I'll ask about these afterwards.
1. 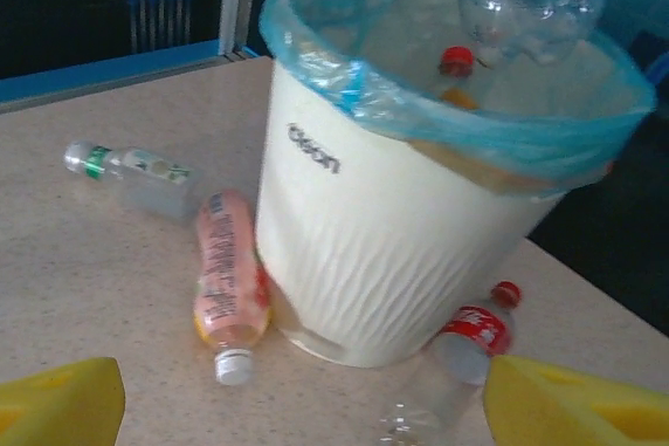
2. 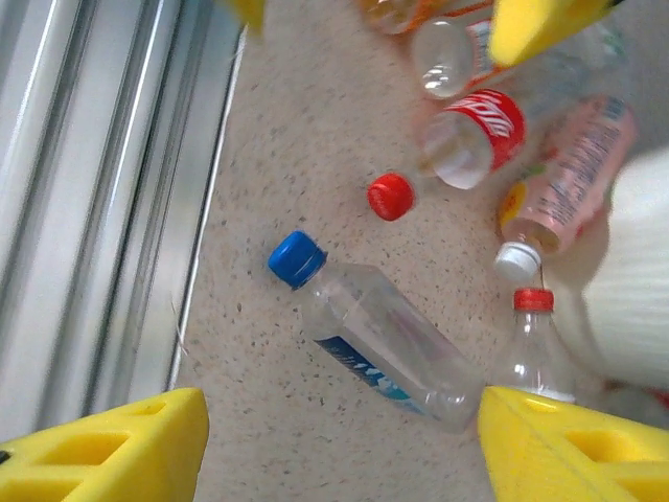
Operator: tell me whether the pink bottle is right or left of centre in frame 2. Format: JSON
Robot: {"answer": "right"}
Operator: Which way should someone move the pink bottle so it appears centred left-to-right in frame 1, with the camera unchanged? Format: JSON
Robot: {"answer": "right"}
